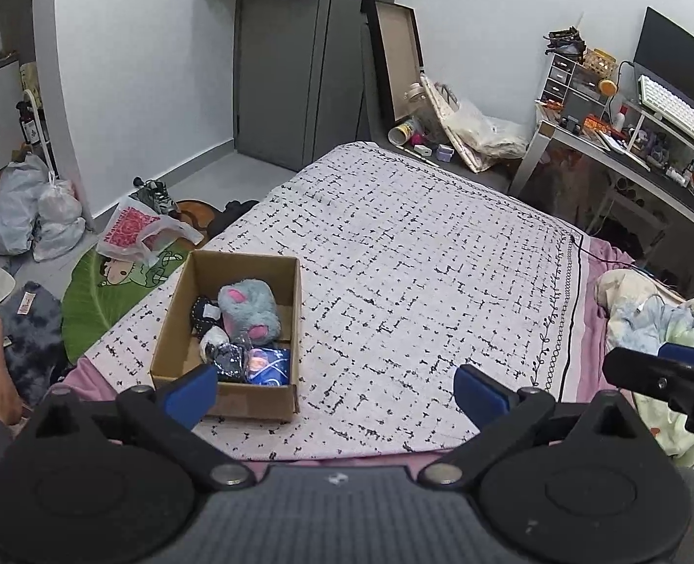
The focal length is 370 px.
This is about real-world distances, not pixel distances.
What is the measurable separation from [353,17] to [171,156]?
0.999 meters

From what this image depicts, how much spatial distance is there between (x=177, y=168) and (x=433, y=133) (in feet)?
3.768

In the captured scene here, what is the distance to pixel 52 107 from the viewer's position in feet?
2.882

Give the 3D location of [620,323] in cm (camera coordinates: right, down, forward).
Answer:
(49.7, 7.6, 51.8)

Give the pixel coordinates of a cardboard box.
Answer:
(287, 325)

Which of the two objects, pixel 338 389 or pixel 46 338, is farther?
pixel 46 338

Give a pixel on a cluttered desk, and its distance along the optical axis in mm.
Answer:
(634, 141), 793 mm

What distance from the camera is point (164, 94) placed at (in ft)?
4.058

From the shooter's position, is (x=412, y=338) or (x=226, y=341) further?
(x=412, y=338)

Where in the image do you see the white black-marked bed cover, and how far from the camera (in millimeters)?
(414,258), 634 millimeters

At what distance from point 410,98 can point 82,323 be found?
127.3 cm

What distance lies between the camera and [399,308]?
55.2 centimetres

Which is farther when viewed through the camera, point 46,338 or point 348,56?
point 348,56

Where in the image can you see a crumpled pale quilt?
[669,317]

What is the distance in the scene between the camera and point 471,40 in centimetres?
102.6

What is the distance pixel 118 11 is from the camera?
0.820m

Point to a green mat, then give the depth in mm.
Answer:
[95, 286], 1031 mm

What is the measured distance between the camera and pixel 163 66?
115.4 centimetres

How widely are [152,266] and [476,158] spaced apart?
3.643 ft

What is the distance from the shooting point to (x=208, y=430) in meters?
0.381

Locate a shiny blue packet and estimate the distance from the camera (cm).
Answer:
(268, 368), 41.7 cm

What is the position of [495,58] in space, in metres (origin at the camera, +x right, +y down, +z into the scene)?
(0.528, -0.781, 1.022)

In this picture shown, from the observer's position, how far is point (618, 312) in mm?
529
